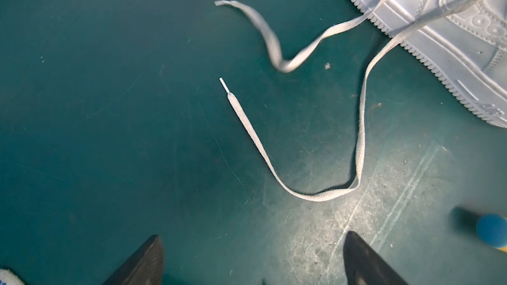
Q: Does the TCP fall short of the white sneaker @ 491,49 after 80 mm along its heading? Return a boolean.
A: true
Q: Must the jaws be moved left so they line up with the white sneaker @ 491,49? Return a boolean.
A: false
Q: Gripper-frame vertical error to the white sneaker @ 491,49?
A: up 59 mm
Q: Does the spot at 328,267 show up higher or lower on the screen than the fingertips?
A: lower
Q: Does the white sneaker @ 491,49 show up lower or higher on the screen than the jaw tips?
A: higher
